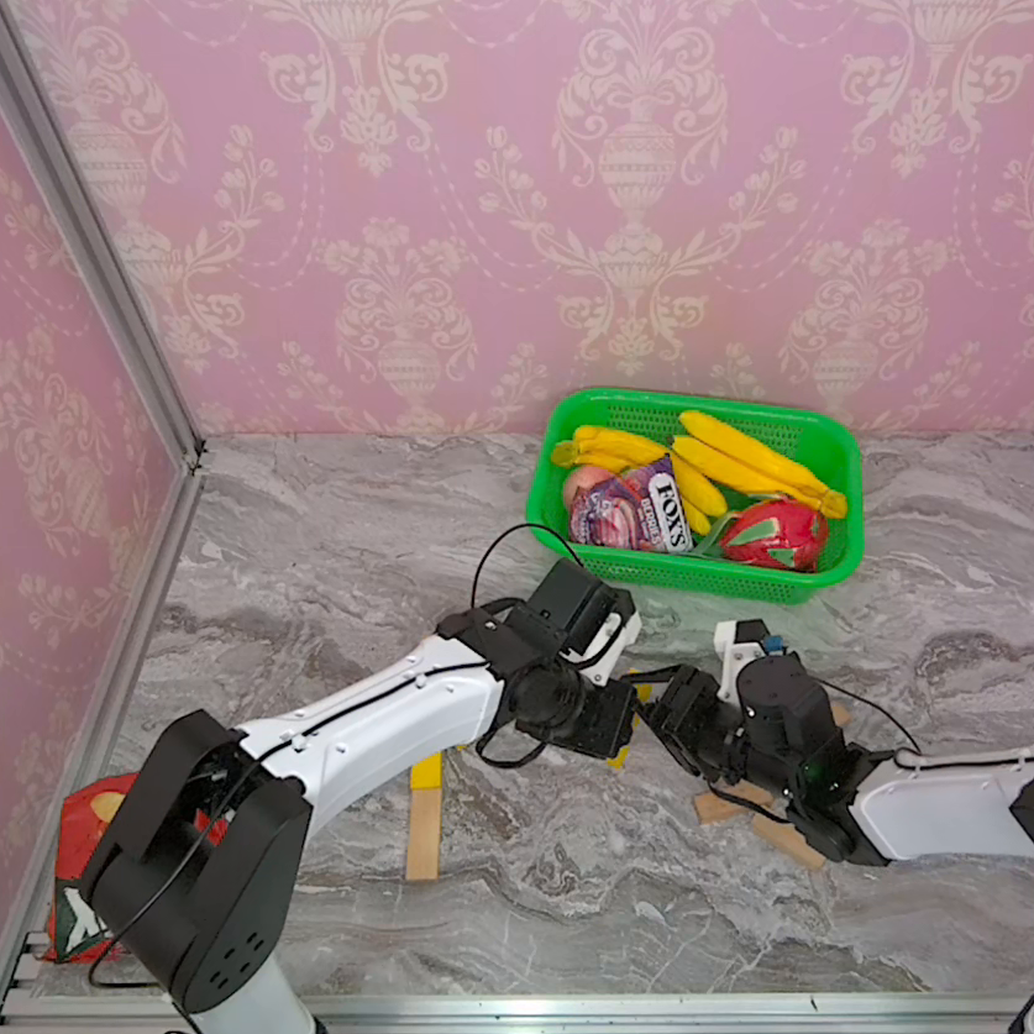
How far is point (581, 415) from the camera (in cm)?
114.3
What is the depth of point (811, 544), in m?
1.030
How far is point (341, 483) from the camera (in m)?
1.192
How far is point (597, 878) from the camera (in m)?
0.870
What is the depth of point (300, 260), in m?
1.045
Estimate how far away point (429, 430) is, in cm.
125.4
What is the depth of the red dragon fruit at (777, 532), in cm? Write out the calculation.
Opposite edges: (726, 521), (828, 542)
True span ≈ 11.5 cm
Apparent span = √((828 - 726)² + (542 - 521)²) = 104 px
Focal length ≈ 920 px
Distance from the camera = focal length × true span / apparent span = 920 × 11.5 / 104 = 101.7 cm
